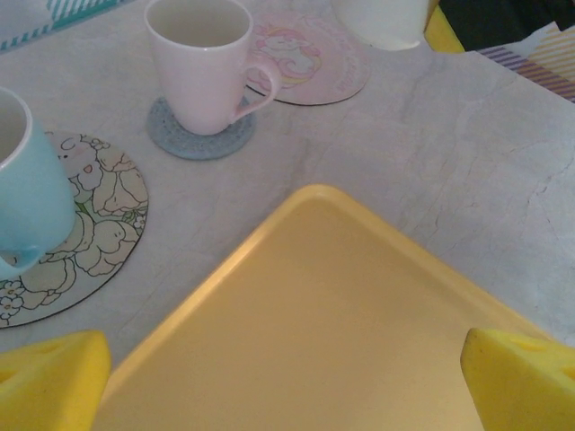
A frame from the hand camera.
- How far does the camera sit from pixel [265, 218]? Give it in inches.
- Its depth is about 12.2 in.
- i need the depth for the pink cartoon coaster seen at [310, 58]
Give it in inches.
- Approximately 17.1 in.
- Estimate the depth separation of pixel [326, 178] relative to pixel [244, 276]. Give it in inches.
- My estimate is 2.6 in.
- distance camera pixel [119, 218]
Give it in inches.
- Estimated at 11.4 in.
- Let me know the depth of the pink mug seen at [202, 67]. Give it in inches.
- I'd estimate 10.3 in.
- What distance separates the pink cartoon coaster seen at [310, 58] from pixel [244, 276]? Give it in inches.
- My estimate is 11.6 in.
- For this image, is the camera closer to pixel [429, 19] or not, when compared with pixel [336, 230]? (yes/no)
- yes
